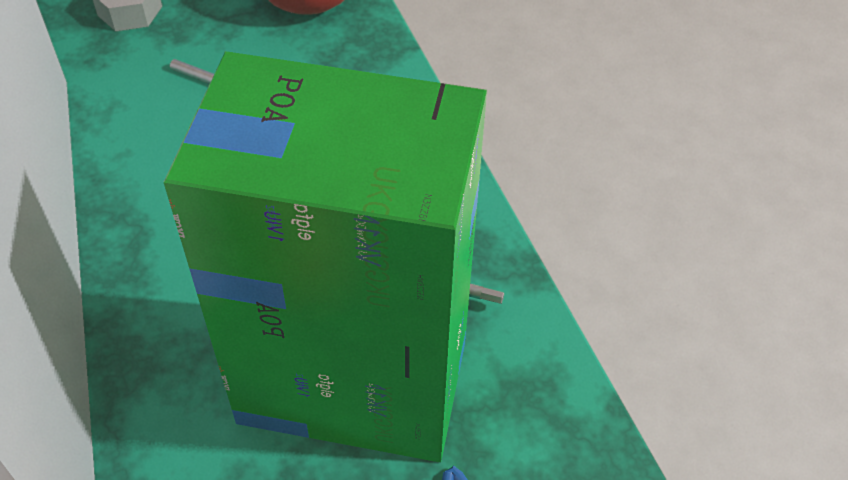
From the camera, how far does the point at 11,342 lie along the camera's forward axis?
1.051 feet

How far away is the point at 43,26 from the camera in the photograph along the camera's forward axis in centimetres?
50.7

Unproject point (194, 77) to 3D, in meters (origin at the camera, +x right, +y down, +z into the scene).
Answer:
(-0.126, -0.089, 0.545)

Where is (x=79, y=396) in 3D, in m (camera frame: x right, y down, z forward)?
(-0.142, 0.065, 0.409)

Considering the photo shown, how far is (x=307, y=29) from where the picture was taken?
0.574m

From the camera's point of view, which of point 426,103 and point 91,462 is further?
point 91,462

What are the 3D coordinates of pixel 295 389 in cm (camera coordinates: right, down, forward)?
(-5.0, 5.8, 38.5)

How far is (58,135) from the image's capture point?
486 mm

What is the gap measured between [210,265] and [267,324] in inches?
1.37

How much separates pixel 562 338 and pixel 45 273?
0.729 ft

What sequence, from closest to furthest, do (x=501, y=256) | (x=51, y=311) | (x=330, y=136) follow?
1. (x=330, y=136)
2. (x=51, y=311)
3. (x=501, y=256)

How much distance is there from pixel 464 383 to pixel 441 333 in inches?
4.27

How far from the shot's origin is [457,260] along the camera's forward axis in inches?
12.35

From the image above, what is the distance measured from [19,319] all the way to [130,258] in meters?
0.138

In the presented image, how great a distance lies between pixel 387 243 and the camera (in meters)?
0.298

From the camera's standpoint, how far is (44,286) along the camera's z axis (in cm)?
38.6

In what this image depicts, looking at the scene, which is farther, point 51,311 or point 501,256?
point 501,256

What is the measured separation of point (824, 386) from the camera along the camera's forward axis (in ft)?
4.888

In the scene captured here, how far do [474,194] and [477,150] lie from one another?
0.98 inches

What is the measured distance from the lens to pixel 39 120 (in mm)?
445

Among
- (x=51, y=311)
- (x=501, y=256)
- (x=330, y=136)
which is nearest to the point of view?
(x=330, y=136)

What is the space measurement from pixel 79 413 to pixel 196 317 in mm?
72

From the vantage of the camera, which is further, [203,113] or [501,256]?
[501,256]
